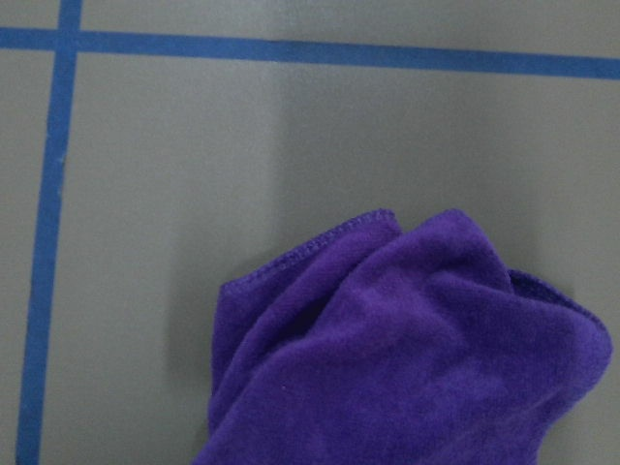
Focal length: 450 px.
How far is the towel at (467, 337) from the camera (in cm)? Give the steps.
Real span ≈ 15.9 cm
Opposite edges: (213, 337), (609, 337)
Span in the image = 609 - 213 = 396 px
Depth = focal length · real span / span in the image = 450 · 15.9 / 396 = 18.1 cm
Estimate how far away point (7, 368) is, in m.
0.20
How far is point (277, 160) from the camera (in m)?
0.21
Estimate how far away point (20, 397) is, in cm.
19.8
